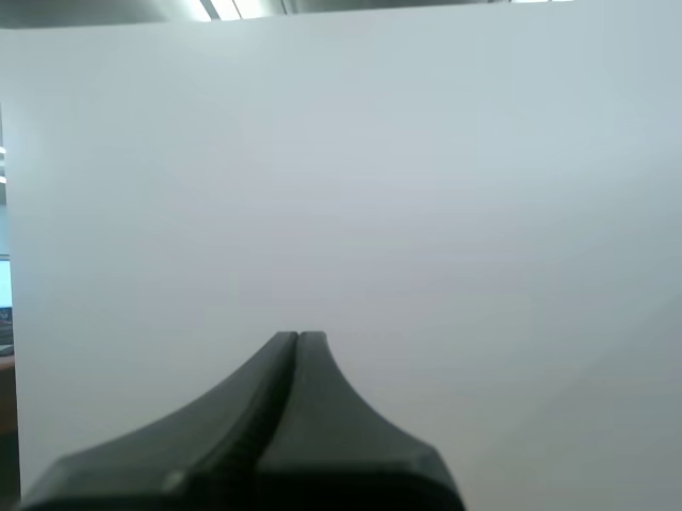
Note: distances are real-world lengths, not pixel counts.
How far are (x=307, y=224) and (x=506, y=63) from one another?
1.108ft

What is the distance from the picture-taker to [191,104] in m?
0.557

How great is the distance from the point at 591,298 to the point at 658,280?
0.286 feet

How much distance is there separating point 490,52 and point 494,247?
10.16 inches

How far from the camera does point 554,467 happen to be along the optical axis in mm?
524

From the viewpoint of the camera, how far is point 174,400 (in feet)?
1.811

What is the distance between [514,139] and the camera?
538 mm

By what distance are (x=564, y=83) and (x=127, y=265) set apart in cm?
63.0

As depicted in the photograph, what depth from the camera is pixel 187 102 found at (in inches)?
21.94

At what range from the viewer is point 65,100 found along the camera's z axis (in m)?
0.565

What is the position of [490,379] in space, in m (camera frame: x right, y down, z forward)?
(0.183, 0.161, 0.532)

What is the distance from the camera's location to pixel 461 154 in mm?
540

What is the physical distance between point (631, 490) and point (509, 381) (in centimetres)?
20.1

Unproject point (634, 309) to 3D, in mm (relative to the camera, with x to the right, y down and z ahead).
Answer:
(367, 70, 526)

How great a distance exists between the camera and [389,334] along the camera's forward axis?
0.539m

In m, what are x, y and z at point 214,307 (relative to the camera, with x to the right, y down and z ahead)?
(-0.178, 0.070, 0.551)

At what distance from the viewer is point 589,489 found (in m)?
0.521

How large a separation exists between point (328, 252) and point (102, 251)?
0.308 m
